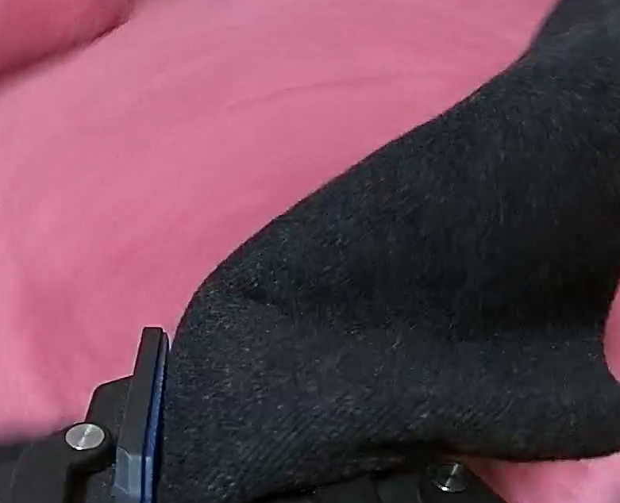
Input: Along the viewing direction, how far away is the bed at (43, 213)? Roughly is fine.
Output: Approximately 49 cm
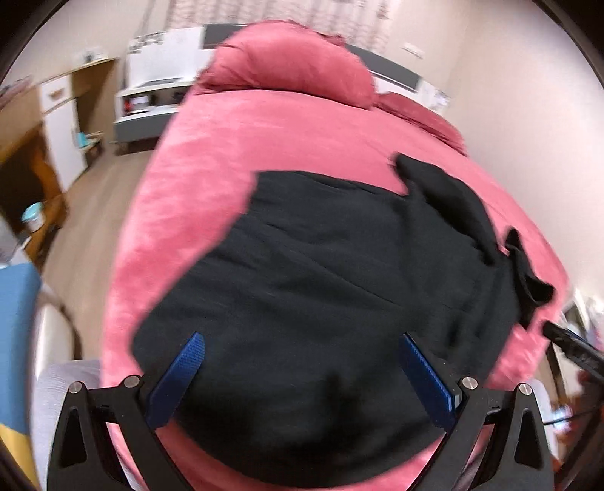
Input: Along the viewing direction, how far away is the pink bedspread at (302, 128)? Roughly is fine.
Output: Approximately 54 cm
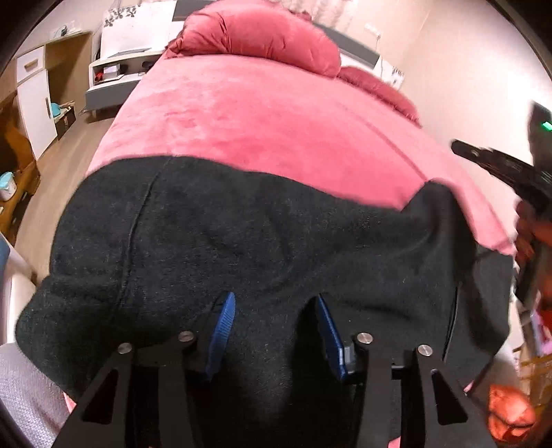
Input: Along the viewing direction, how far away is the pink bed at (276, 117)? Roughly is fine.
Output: Approximately 32 cm
